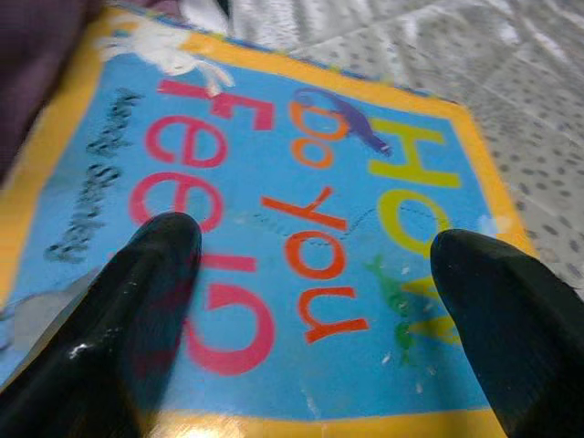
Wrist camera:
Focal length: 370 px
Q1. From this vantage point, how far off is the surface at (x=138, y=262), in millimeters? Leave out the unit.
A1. 75

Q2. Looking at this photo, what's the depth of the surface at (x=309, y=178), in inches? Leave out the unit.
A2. 5.1

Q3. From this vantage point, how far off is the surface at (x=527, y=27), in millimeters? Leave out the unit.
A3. 371

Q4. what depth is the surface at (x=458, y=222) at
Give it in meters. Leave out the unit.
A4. 0.145

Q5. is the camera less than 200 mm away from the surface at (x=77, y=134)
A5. Yes

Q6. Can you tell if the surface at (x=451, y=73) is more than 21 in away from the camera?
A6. No

